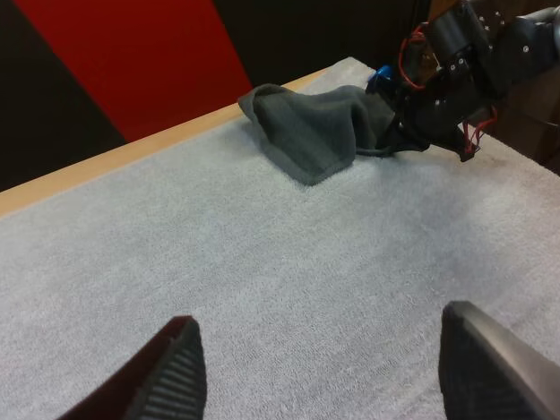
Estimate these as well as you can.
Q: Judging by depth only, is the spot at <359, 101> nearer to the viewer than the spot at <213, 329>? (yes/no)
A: No
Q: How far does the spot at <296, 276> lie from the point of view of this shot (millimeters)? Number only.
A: 561
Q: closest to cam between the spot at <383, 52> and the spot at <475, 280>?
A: spot at <475, 280>
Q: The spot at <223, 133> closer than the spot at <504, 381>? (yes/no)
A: No
